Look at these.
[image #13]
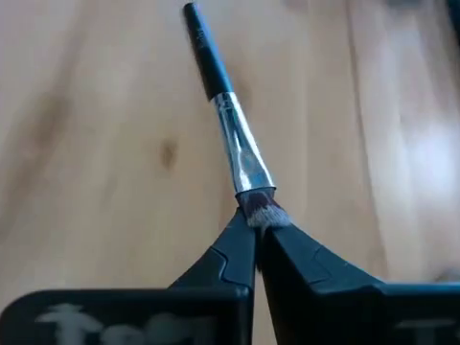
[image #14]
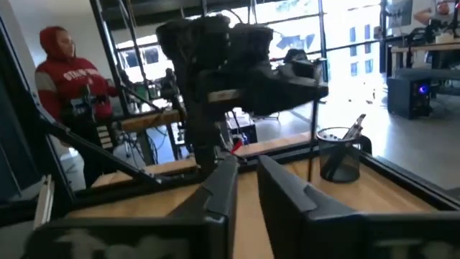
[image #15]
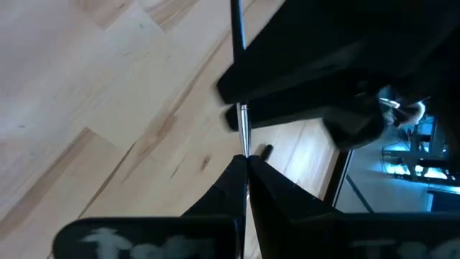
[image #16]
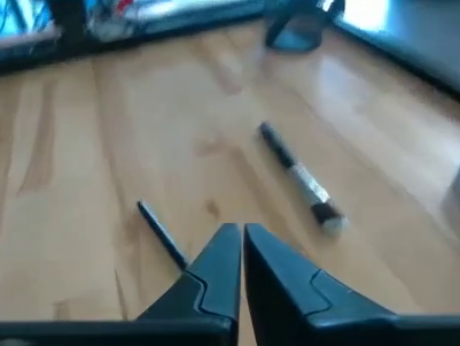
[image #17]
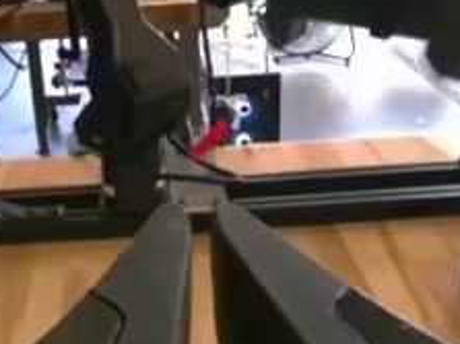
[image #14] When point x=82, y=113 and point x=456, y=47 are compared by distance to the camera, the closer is point x=82, y=113.
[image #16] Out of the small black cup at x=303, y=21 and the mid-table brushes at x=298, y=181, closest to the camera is the mid-table brushes.
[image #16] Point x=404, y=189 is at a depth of 309 millimeters.
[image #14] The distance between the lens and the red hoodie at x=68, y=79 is 1600 millimeters.
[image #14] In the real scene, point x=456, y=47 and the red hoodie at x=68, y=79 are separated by 3546 millimeters, point to point.
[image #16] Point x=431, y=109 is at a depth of 392 millimeters.
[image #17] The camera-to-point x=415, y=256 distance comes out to 575 millimeters.
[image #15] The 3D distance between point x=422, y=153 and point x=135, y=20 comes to 3381 millimeters.
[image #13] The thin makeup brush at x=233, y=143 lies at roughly 119 millimeters from the camera.
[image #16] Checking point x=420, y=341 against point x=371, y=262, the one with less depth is point x=420, y=341.
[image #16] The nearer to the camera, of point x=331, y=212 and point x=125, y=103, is point x=331, y=212.
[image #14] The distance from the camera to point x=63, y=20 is 3393 millimeters.
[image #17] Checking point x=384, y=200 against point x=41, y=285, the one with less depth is point x=41, y=285.
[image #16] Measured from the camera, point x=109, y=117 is 420 millimeters away.
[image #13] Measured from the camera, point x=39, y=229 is 152 millimeters away.
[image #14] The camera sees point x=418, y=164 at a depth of 1919 millimeters.
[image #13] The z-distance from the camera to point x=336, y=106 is 238 millimeters.
